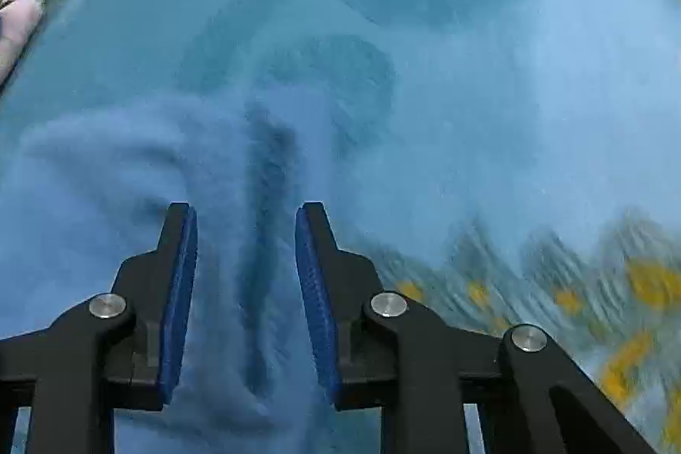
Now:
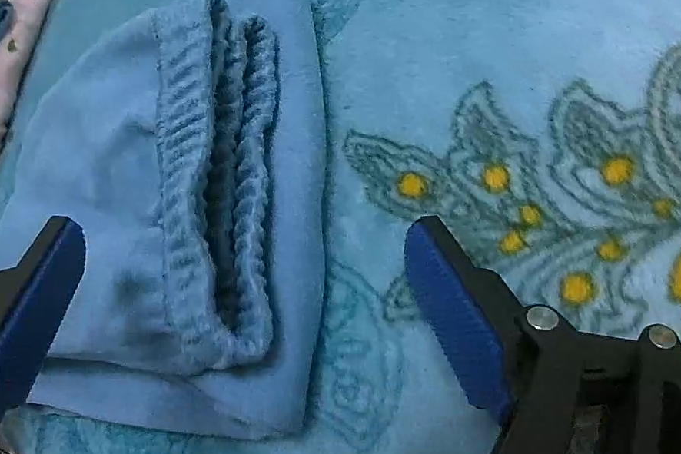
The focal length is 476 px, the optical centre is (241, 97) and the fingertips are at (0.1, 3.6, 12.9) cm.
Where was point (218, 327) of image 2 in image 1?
[247, 394]
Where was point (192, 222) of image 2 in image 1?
[231, 304]
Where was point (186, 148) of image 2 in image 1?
[222, 236]
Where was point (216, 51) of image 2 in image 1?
[257, 155]
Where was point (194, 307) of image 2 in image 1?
[227, 375]
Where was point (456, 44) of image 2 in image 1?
[458, 185]
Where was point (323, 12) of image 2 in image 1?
[348, 133]
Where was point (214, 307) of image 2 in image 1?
[243, 377]
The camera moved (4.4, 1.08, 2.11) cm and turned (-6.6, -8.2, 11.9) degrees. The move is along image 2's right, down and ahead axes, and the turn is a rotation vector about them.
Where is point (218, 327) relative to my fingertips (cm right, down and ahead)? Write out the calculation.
Match in image 1: (247, 394)
Lens distortion: too large to triangulate
Depth by eye ≈ 11.7 cm
Right of the camera ≈ -0.6 cm
Down from the camera ≈ 6.2 cm
From the fingertips = (right, down, depth) - fingertips = (-0.6, 6.2, 11.7) - (0.1, 3.6, 12.9) = (-0.7, 2.6, -1.2) cm
Between the fingers? no
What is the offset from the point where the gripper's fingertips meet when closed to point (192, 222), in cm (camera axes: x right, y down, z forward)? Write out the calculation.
Match in image 1: (231, 304)
Lens distortion: large, but it mostly cancels out here
Without the rotation = (231, 304) rotated by (6.6, 8.2, -11.9) degrees = (334, 235)
Shift in x = 334 - 192 = 142 px
Pixels from centre = 334 - 241 = 93 px
Depth = (focal length × move right - pixels from centre × move ahead) / shift = (476 × 4.4 - 93 × 2.11) / 142 = (2094.4 - 196.23) / 142 = 1898.17 / 142 = 13.4 cm
Right of the camera = (x - centre x) × depth / focal length = (192 - 241) × 13.4 / 476 = -1.4 cm
Down from the camera = (y - centre y) × depth / focal length = (222 - 97) × 13.4 / 476 = 3.5 cm
From the fingertips = (right, down, depth) - fingertips = (-1.4, 3.5, 13.4) - (0.1, 3.6, 12.9) = (-1.5, -0.1, 0.5) cm
Between the fingers? yes
